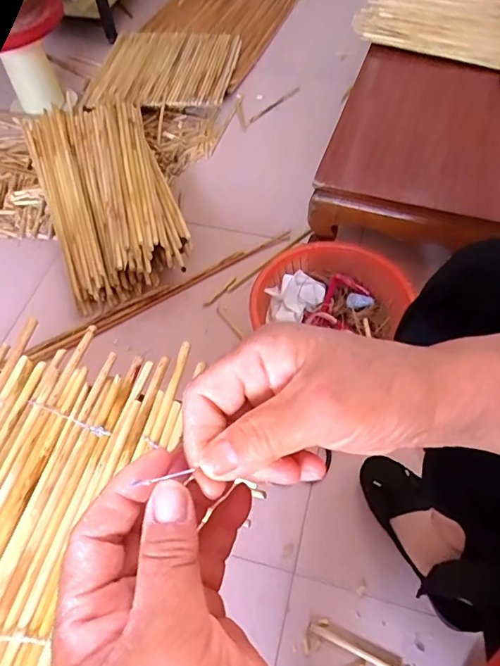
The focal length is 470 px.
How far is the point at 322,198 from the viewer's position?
800mm

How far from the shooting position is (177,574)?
0.17 metres

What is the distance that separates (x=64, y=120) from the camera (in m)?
1.09

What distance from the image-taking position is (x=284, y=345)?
201 mm

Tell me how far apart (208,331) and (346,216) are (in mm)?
315

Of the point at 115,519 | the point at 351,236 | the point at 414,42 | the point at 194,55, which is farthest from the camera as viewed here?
the point at 194,55

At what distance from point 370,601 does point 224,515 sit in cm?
50.8

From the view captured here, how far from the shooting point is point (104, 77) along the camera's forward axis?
1.23 m

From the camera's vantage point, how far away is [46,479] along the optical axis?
41.6 centimetres

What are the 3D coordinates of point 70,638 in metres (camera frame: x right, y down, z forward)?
(-0.062, 0.105, 0.162)

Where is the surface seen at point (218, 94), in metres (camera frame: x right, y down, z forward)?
(-0.078, -0.591, 1.170)

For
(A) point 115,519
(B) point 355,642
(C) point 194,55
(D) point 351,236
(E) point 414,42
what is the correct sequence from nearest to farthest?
(A) point 115,519 → (B) point 355,642 → (D) point 351,236 → (E) point 414,42 → (C) point 194,55

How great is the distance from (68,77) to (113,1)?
40.0 centimetres

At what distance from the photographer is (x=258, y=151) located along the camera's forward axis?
1.16 m

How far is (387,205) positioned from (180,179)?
0.54m

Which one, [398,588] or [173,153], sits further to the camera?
[173,153]

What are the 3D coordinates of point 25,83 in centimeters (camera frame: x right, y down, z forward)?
(-54.7, -60.9, 115.1)

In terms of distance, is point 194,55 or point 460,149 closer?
point 460,149

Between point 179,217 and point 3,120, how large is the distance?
65.9 centimetres

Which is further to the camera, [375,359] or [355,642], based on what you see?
[355,642]

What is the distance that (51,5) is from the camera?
3.485 feet

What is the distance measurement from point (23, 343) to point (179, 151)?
76.8cm

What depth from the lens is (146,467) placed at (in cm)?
19.6
